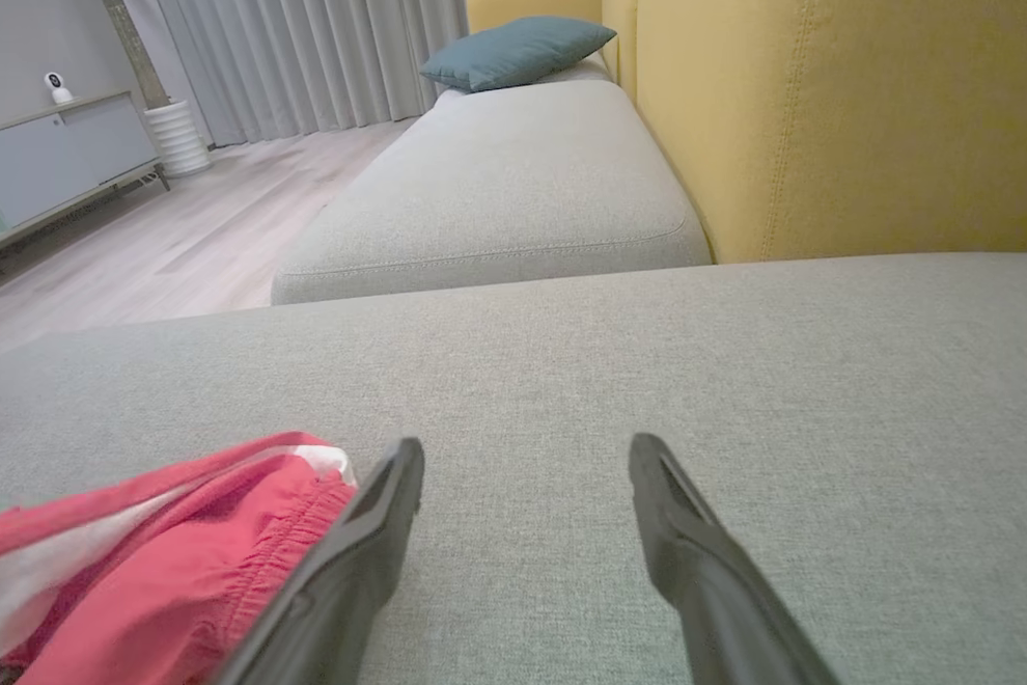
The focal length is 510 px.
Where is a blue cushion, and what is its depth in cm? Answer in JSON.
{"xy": [529, 49], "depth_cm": 143.5}
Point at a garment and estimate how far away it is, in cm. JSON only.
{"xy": [105, 588], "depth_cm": 17.0}
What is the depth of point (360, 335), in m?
0.381
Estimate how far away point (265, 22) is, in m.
3.095
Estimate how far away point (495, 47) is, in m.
1.468
